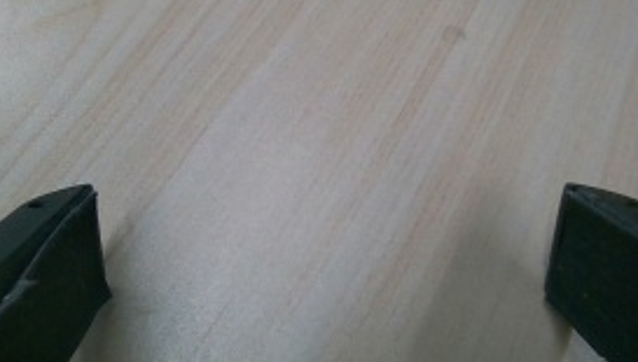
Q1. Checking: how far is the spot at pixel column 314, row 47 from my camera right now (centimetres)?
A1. 12.8 centimetres

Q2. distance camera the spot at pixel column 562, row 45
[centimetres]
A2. 13.4 centimetres

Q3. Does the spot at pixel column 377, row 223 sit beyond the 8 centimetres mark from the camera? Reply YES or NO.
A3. YES

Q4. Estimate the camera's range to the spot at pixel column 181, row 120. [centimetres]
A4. 11.6 centimetres

